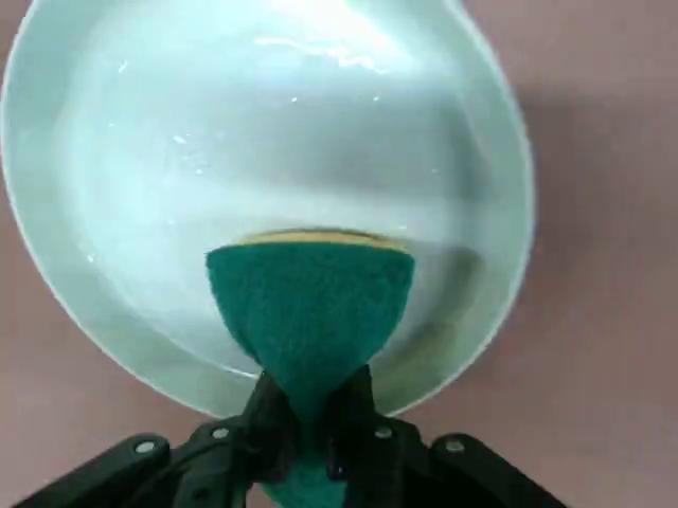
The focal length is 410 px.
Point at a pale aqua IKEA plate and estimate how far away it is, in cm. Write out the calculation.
Location: (175, 127)
Opposite edges: (13, 207), (532, 207)
Span in the image = 532 − 13 = 519 px
Real span ≈ 18.3 cm
Depth = focal length × real span ÷ span in the image = 410 × 18.3 ÷ 519 = 14.5 cm
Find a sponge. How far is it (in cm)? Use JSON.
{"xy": [311, 301], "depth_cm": 13.0}
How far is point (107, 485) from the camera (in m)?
0.083
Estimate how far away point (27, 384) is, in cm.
22.3
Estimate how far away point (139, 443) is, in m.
0.096
